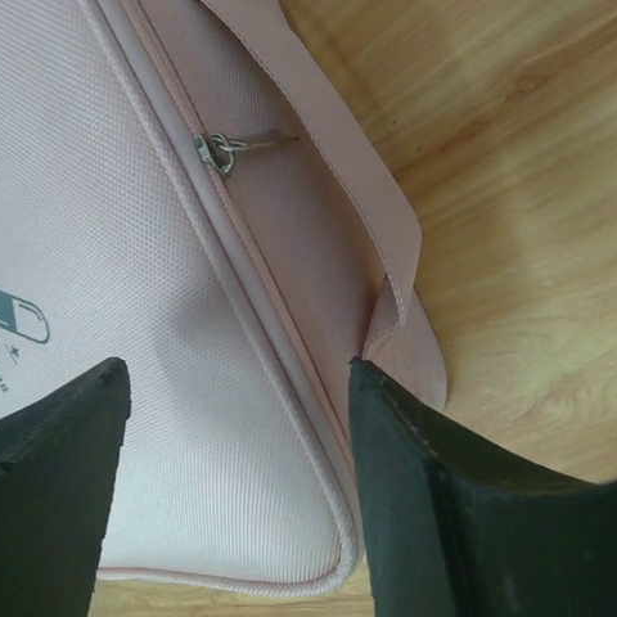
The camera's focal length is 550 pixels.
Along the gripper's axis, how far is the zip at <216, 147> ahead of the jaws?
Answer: Around 0.043 m forward.
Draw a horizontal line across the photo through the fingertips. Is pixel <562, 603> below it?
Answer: Yes.
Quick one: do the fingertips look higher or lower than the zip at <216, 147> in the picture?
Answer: The fingertips are lower in the picture.
